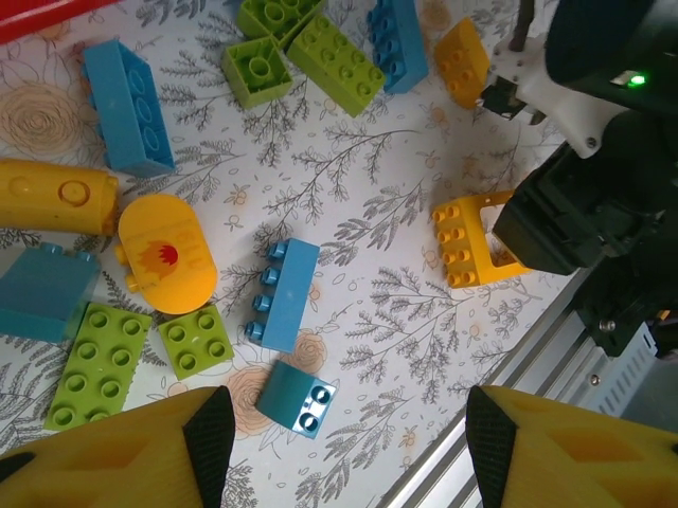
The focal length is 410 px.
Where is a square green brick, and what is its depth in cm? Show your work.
Location: (198, 341)
Edge pixels: (185, 315), (207, 368)
Size in pixels = sqrt((207 - 185)^2 + (368 - 315)^2) = 57 px
Actual size ≈ 3.1 cm
Distance from the camera = focal length * actual size / size in pixels = 410 * 3.1 / 57 = 22.3 cm
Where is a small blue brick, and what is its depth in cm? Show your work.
Location: (298, 397)
Edge pixels: (264, 385), (325, 414)
Size in pixels = sqrt((325 - 264)^2 + (414 - 385)^2) = 68 px
Actual size ≈ 4.1 cm
Distance from the camera = focal length * actual size / size in pixels = 410 * 4.1 / 68 = 24.7 cm
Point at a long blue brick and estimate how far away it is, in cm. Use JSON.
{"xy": [283, 293], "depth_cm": 23.1}
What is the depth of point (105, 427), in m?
0.071
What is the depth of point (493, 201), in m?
0.300
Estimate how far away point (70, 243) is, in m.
0.219
